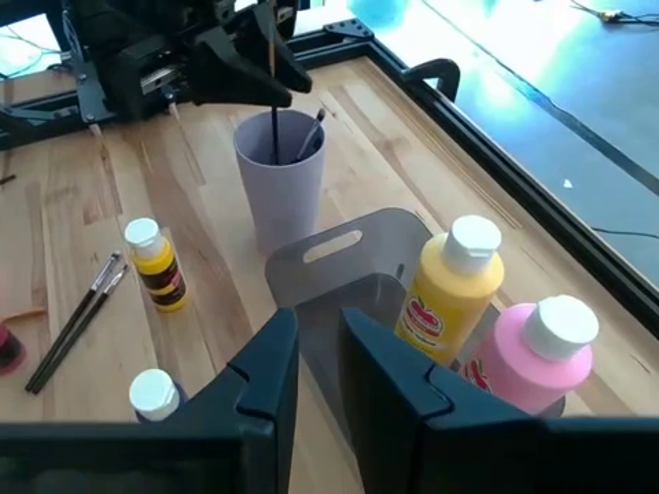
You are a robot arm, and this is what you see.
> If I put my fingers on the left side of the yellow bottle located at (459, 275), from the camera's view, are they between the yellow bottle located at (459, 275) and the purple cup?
yes
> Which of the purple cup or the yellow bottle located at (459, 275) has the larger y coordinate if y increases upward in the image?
the purple cup
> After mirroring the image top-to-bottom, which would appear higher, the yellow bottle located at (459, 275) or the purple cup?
the yellow bottle
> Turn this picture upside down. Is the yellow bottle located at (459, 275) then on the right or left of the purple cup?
left
